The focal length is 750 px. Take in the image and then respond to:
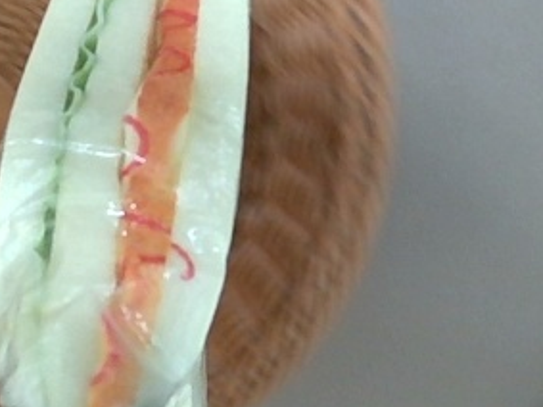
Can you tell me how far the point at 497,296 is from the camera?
1.135ft

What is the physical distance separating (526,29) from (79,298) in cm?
23.5

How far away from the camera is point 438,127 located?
12.44 inches

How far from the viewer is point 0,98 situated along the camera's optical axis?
282 millimetres

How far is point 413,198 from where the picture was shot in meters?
0.326

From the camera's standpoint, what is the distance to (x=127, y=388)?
127 millimetres

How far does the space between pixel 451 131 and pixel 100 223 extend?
0.688ft

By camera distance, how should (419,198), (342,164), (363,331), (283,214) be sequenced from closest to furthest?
(342,164), (283,214), (419,198), (363,331)

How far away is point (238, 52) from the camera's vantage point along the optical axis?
166 millimetres

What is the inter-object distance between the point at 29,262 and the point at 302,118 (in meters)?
0.156

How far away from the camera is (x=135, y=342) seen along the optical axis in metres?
0.130

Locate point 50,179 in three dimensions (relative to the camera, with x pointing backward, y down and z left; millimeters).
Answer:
(-142, -5, 43)

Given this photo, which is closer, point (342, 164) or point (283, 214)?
point (342, 164)

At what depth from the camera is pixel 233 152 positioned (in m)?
0.153

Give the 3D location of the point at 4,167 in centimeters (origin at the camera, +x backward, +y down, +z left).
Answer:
(-14.3, -0.7, 5.3)

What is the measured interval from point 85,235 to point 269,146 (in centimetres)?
16.1

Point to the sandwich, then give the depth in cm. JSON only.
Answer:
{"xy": [116, 235], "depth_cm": 13.8}

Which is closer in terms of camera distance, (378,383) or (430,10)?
(430,10)
